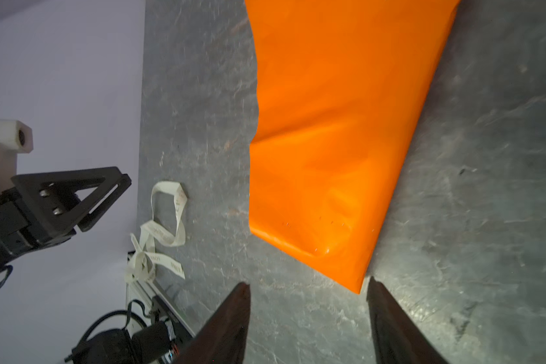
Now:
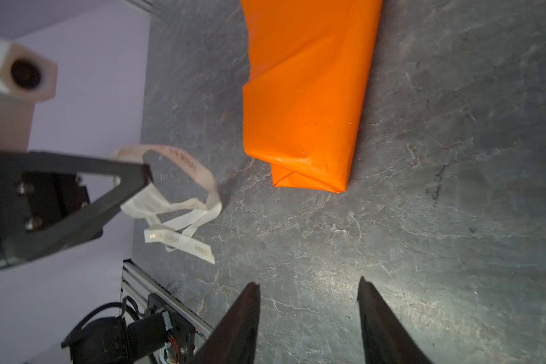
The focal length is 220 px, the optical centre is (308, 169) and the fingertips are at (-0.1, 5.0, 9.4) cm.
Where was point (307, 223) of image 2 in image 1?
[313, 296]
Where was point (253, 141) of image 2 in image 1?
[258, 219]
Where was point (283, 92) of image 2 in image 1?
[296, 168]
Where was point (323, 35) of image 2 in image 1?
[348, 112]
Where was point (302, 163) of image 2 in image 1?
[313, 257]
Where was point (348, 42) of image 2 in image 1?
[381, 138]
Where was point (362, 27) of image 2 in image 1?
[400, 125]
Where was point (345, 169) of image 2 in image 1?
[361, 273]
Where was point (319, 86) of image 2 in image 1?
[340, 179]
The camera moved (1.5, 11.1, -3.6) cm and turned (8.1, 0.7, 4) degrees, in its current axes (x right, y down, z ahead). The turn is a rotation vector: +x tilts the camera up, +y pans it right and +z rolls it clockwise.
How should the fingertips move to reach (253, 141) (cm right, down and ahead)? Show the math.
In image 1: (258, 219)
Lens distortion: small
Corrected for the turn = (258, 219) rotated by (-8.1, -0.7, -4) degrees = (258, 257)
Disparity in y = 257 - 141 = 116 px
Pixels from centre = 257 - 169 = 88 px
Depth = (focal length * move down - pixels from centre * move ahead) / disparity = (220 * 11.1 - 88 * (-3.6)) / 116 = (2442 - (-316.8)) / 116 = 2758.8 / 116 = 23.8 cm
Right of the camera: about -6.0 cm
Down from the camera: about -2.8 cm
From the fingertips = (right, down, depth) - fingertips = (-6.0, -2.8, 23.8) - (-0.1, 5.0, 9.4) = (-5.9, -7.8, 14.4) cm
Between the fingers? no
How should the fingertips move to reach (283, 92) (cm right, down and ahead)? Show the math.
In image 1: (296, 168)
Lens distortion: small
Corrected for the turn = (296, 168) rotated by (-8.1, -0.7, -4) degrees = (294, 200)
Disparity in y = 200 - 92 = 108 px
Pixels from centre = 200 - 169 = 31 px
Depth = (focal length * move down - pixels from centre * move ahead) / disparity = (220 * 11.1 - 31 * (-3.6)) / 108 = (2442 - (-111.6)) / 108 = 2553.6 / 108 = 23.6 cm
Right of the camera: about -2.7 cm
Down from the camera: about -7.7 cm
From the fingertips = (right, down, depth) - fingertips = (-2.7, -7.7, 23.6) - (-0.1, 5.0, 9.4) = (-2.6, -12.7, 14.2) cm
Between the fingers? no
